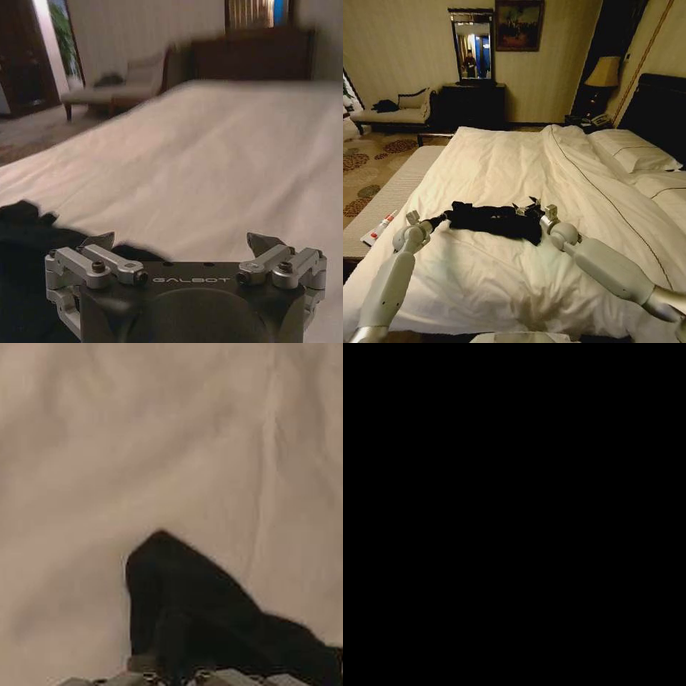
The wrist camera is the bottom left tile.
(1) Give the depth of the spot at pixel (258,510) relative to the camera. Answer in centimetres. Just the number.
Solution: 42.6
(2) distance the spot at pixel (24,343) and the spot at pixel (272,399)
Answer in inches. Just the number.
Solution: 10.8
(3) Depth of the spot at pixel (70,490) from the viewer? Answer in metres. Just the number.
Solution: 0.324
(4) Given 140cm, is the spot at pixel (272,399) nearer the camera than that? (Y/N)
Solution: Y.
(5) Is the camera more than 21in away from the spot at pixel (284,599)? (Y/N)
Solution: N.
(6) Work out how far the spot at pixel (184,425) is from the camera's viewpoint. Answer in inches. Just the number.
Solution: 17.8
